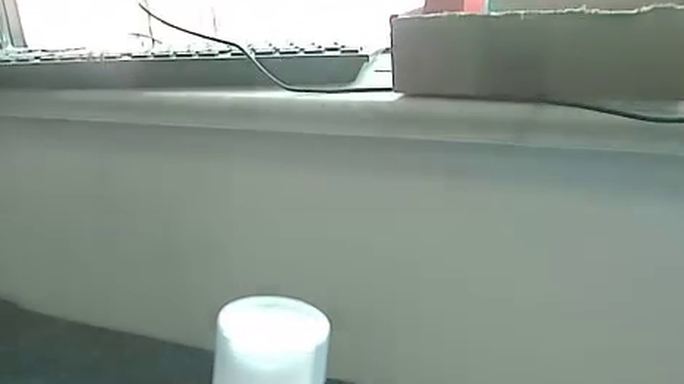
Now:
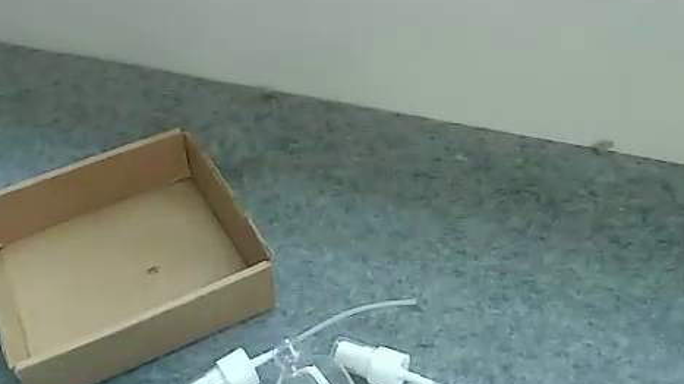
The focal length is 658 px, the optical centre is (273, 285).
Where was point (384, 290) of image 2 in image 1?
out of view
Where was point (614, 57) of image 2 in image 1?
[608, 360]
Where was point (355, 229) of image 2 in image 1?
out of view
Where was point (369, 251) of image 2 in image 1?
out of view
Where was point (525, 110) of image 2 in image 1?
out of view
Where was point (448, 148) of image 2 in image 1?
out of view
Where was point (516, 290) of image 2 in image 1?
out of view
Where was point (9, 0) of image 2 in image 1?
[89, 289]
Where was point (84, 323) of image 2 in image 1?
out of view
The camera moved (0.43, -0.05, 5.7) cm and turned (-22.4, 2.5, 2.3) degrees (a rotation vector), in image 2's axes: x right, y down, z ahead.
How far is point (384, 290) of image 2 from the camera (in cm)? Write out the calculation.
Same point in image 1: out of view, so can't triangulate
Depth ≈ 41.3 cm
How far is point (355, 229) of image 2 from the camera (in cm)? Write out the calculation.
Same point in image 1: out of view, so can't triangulate
Depth ≈ 45.0 cm
